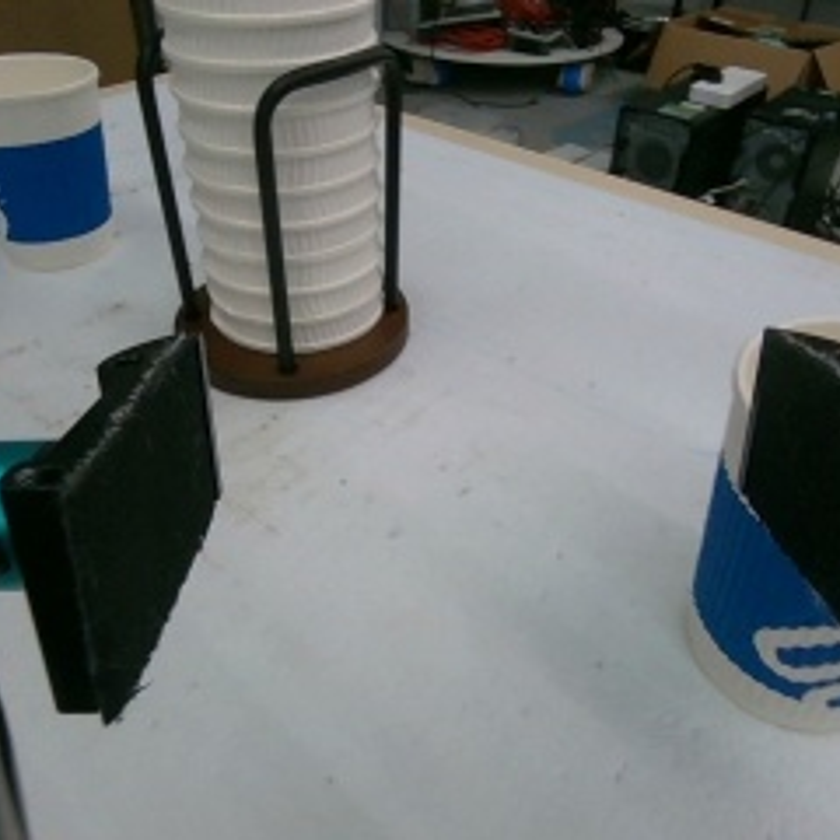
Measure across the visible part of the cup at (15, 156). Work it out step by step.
True size ≈ 10.7 cm
Endpoints: (4, 58), (28, 266)
Size in pixels = sqrt((28 - 4)^2 + (266 - 58)^2) = 209 px
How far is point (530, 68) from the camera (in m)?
3.089
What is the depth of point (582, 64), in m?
2.876
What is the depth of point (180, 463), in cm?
9.5
